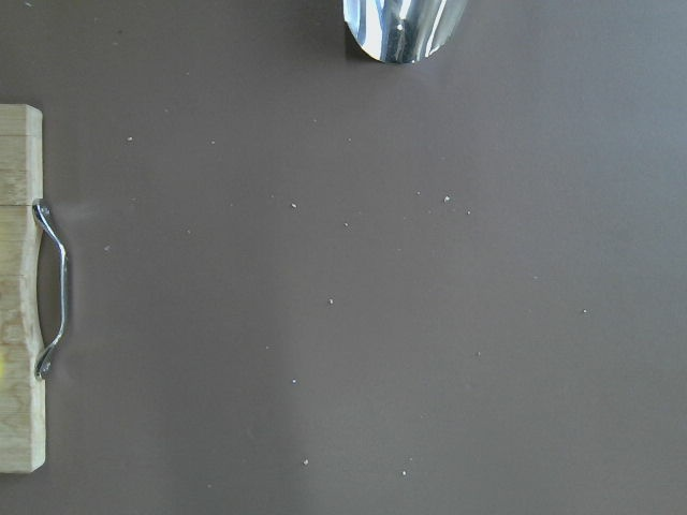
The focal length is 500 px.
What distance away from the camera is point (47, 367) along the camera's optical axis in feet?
1.08

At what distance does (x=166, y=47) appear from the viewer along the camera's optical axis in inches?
13.06

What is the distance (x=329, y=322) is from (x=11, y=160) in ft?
0.75

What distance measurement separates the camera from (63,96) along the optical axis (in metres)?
0.33

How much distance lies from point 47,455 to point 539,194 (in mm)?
378

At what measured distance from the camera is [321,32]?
1.091 ft

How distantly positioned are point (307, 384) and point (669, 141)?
0.975 feet

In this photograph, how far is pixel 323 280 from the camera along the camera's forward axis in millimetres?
336

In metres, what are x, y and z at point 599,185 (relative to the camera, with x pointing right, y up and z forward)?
(0.173, 0.048, 0.337)

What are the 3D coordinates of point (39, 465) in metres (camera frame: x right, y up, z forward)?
(-0.203, -0.139, 0.329)

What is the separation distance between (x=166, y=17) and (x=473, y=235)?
25.3 cm

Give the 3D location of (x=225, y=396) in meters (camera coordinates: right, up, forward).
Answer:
(-0.081, -0.095, 0.337)

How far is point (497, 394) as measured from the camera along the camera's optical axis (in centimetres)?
33.9

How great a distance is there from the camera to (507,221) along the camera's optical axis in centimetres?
33.7

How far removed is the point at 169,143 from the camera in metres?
0.33

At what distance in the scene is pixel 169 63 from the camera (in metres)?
0.33

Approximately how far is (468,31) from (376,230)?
5.80 inches

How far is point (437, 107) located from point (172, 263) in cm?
20.7
